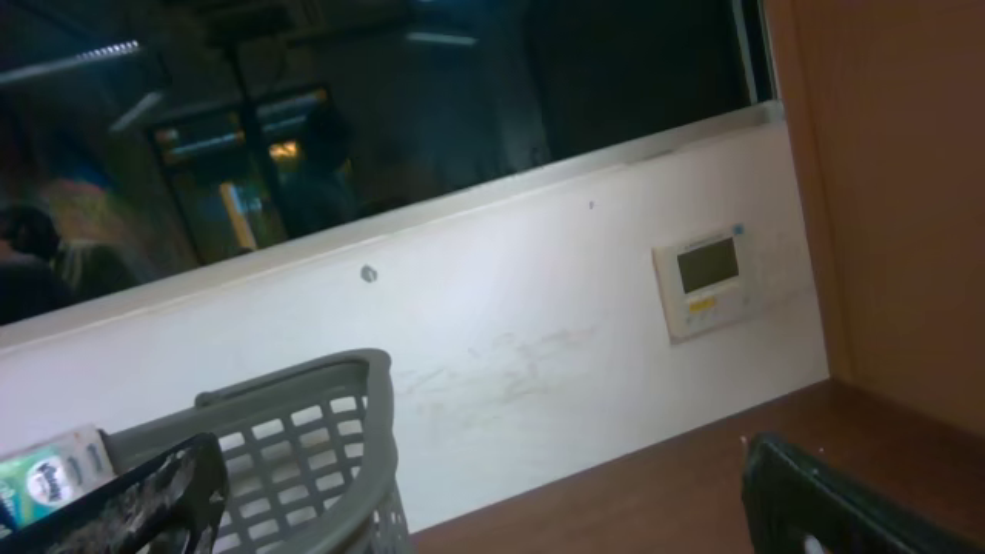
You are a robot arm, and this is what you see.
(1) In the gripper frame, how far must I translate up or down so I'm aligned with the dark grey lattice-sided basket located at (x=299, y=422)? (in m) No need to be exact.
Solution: 0.25 metres down
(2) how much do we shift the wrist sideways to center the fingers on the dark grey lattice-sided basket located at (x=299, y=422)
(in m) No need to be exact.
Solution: 0.18 metres to the left
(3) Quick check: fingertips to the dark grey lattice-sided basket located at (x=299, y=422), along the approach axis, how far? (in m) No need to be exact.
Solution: 0.29 metres
